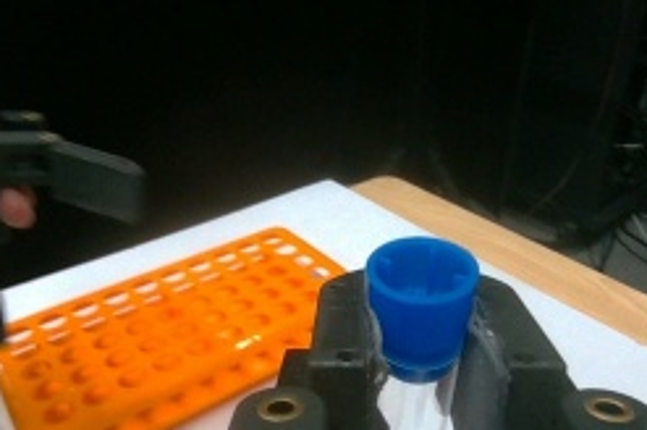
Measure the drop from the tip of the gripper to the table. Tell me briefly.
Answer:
The fingertips are 8.9 inches off the table.
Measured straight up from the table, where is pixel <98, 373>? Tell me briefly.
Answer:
Pixel <98, 373> is 1.9 inches above the table.
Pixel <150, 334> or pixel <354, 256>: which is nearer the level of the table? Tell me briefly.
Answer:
Of pixel <150, 334> and pixel <354, 256>, pixel <354, 256> is lower.
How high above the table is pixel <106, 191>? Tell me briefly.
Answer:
Measured up from the table, pixel <106, 191> is at 7.4 inches.
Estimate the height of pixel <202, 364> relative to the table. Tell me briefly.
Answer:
Measured up from the table, pixel <202, 364> is at 1.8 inches.
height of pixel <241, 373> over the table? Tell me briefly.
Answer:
Pixel <241, 373> is 0.8 inches above the table.
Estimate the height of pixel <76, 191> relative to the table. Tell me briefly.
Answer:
Pixel <76, 191> is 7.4 inches above the table.
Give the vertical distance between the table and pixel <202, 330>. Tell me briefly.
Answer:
Relative to the table, the height of pixel <202, 330> is 1.8 inches.
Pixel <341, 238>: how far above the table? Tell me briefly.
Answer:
Pixel <341, 238> is 0.0 inches above the table.
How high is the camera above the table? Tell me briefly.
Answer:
The camera is 11.7 inches above the table.
